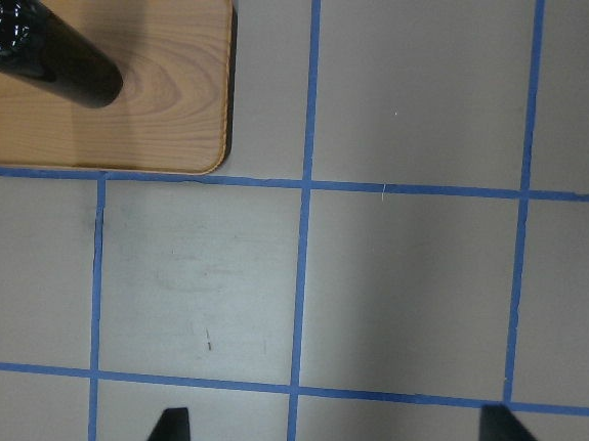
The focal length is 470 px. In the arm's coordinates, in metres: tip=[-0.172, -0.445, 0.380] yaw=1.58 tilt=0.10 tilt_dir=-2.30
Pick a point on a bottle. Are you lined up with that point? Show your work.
Bottle: at (15, 36)
Going straight down, the gripper lands at: (331, 285)
Error right in the picture ≈ -0.257 m
Error up in the picture ≈ 0.223 m
Picture right, in the arm's axes = (cos(yaw), sin(yaw)) = (cos(1.58), sin(1.58)) = (-0.009, 1.000)
Picture up, in the arm's axes = (-sin(yaw), cos(yaw)) = (-1.000, -0.009)
Move = error right × picture right + error up × picture up = -0.257 × (-0.009, 1.000) + 0.223 × (-1.000, -0.009) = (-0.221, -0.259) m
Target = tip + move = (-0.172, -0.445) + (-0.221, -0.259) = (-0.393, -0.704) m
Length of the move = √((-0.221)² + (-0.259)²) = 0.340 m
Lined up (within 0.02 m)? 0.340 ≥ 0.02, so no
